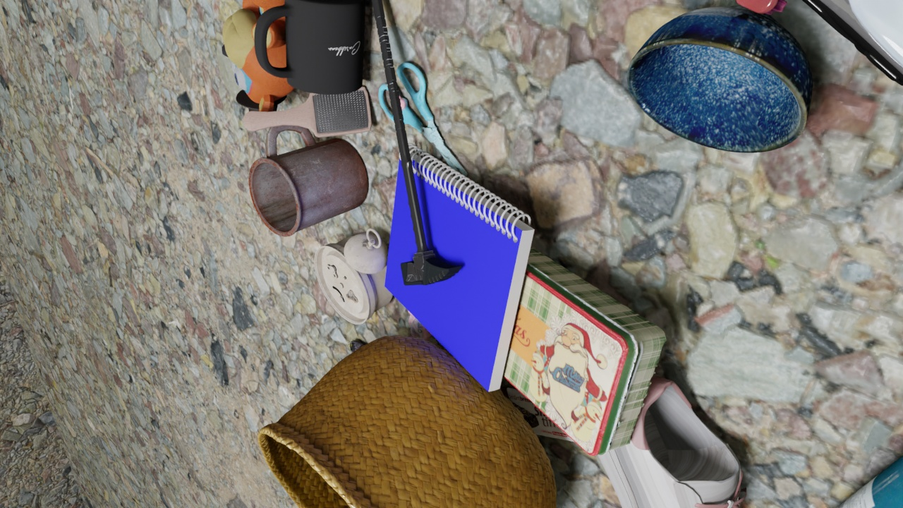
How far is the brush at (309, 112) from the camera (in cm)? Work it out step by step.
Edge pixels: (243, 125), (370, 107)
Real size across the line of sight ≈ 13.8 cm
Size in pixels = √((370 − 243)² + (125 − 107)²) = 128 px
Focal length ≈ 650 px
Depth = focal length × real size / size in pixels = 650 × 13.8 / 128 = 70.1 cm
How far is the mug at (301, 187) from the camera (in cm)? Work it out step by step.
Edge pixels: (248, 180), (368, 180)
Real size across the line of sight ≈ 13.7 cm
Size in pixels = 368 − 248 = 120 px
Depth = focal length × real size / size in pixels = 650 × 13.7 / 120 = 74.2 cm
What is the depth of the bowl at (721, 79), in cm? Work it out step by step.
Edge pixels: (628, 79), (812, 79)
Real size across the line of sight ≈ 11.9 cm
Size in pixels = 812 − 628 = 184 px
Depth = focal length × real size / size in pixels = 650 × 11.9 / 184 = 42.0 cm
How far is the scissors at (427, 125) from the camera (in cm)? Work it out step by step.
Edge pixels: (410, 61), (457, 171)
Real size across the line of sight ≈ 12.1 cm
Size in pixels = √((457 − 410)² + (171 − 61)²) = 120 px
Depth = focal length × real size / size in pixels = 650 × 12.1 / 120 = 65.5 cm
